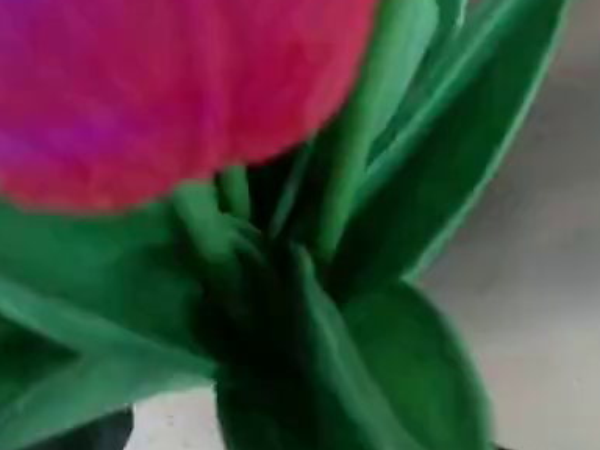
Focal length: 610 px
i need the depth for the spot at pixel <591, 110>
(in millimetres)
Roughly 138 millimetres.
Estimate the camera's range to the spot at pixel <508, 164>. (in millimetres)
Roughly 150 millimetres.
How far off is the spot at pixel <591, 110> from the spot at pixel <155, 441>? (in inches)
Roughly 8.2 inches.
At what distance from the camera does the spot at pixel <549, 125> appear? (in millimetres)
Roughly 141 millimetres.
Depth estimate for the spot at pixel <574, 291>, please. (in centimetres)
Roughly 18.1 centimetres.
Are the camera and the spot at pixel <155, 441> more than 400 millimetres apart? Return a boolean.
False
